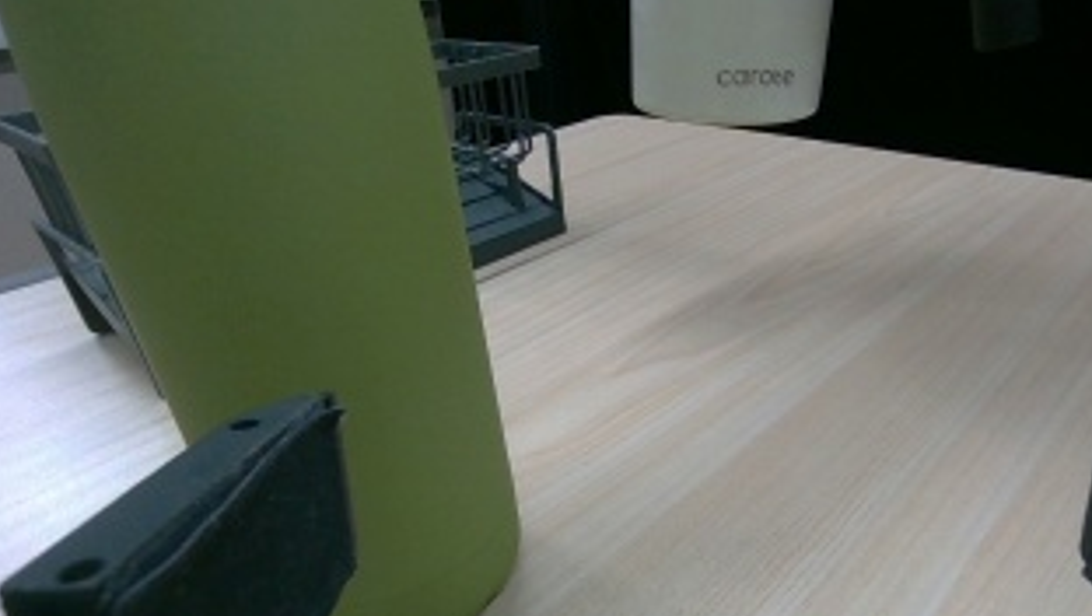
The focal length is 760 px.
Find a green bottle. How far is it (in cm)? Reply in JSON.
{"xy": [229, 71], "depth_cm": 12.1}
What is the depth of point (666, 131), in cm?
67.4
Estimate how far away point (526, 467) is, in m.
0.256
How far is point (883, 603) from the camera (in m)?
0.196
